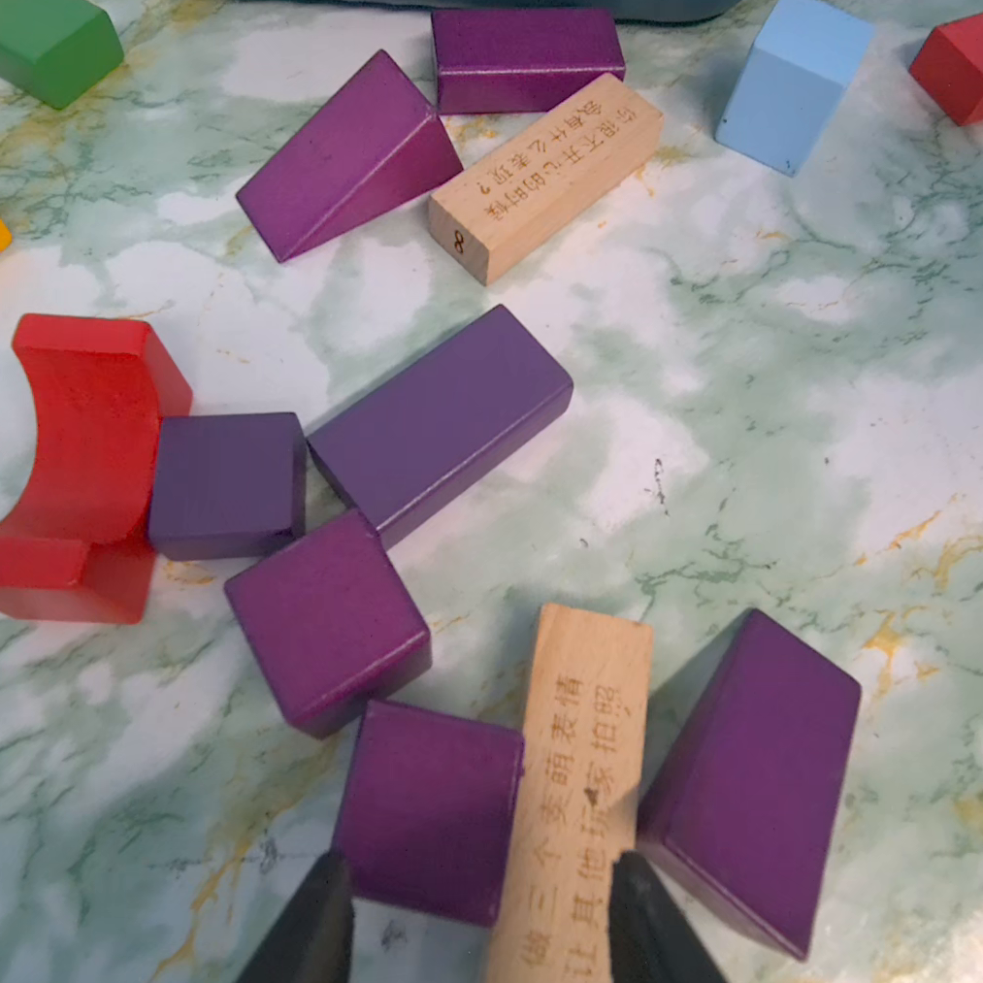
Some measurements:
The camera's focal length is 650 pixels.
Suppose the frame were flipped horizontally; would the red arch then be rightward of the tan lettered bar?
yes

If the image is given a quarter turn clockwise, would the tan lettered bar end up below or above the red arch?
below

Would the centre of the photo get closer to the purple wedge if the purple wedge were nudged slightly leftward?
yes

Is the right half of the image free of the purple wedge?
no

